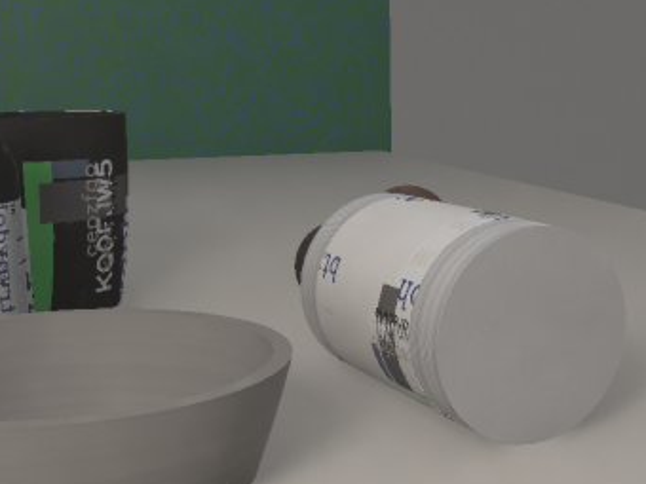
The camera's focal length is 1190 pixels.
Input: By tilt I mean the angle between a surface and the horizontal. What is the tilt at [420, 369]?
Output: approximately 74 deg
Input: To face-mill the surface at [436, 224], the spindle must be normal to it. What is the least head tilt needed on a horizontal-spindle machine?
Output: approximately 66 deg
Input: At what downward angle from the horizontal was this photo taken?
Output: approximately 9 deg
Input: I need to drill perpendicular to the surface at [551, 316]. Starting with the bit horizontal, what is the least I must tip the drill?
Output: approximately 0 deg
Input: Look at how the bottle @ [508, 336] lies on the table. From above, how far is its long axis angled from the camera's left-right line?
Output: approximately 67 deg
